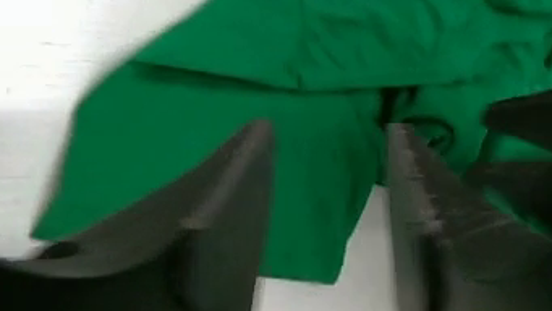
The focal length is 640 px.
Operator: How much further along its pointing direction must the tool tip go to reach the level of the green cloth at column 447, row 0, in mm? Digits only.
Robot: 214
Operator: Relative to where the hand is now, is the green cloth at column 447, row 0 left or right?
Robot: right
